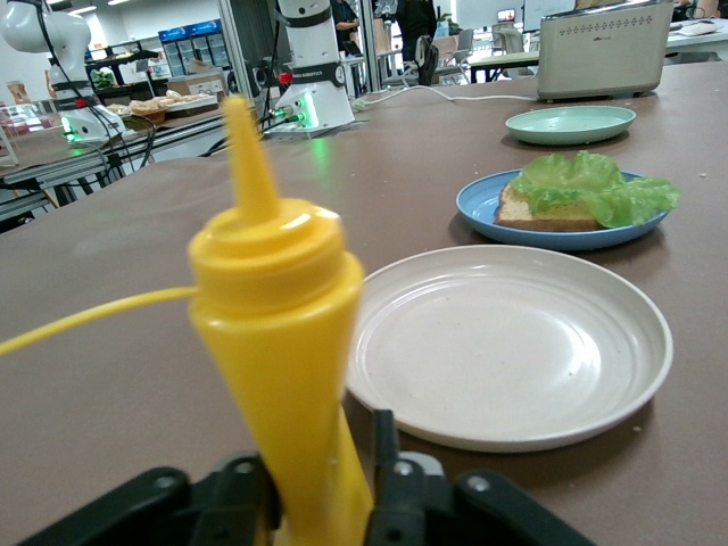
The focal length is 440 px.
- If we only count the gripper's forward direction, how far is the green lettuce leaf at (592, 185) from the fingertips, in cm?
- 26.3 cm
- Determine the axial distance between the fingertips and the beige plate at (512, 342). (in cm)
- 11.4 cm
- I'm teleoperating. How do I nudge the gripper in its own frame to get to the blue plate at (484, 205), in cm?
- right 14.1 cm / up 9.8 cm / forward 32.6 cm
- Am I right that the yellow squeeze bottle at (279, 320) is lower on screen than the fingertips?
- no
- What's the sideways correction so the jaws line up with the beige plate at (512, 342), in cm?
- right 10.4 cm
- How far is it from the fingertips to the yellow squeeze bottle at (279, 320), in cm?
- 9.8 cm
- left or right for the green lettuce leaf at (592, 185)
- right
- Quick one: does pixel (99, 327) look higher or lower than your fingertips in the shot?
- higher
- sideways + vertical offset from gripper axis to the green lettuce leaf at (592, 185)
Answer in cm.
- right 22.7 cm / up 11.4 cm
